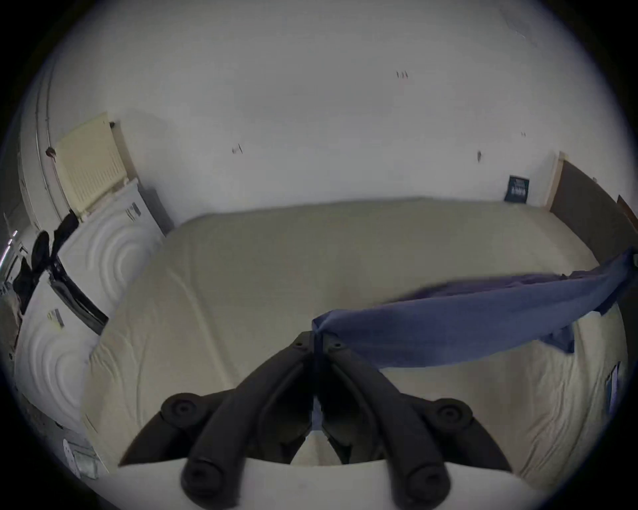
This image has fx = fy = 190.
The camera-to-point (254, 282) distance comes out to 428 millimetres.
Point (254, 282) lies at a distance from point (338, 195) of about 485 millimetres.
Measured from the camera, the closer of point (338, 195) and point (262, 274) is point (262, 274).
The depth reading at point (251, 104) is 504 millimetres.
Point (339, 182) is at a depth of 689 millimetres.
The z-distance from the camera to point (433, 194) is 657 millimetres.
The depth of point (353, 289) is 374 millimetres.
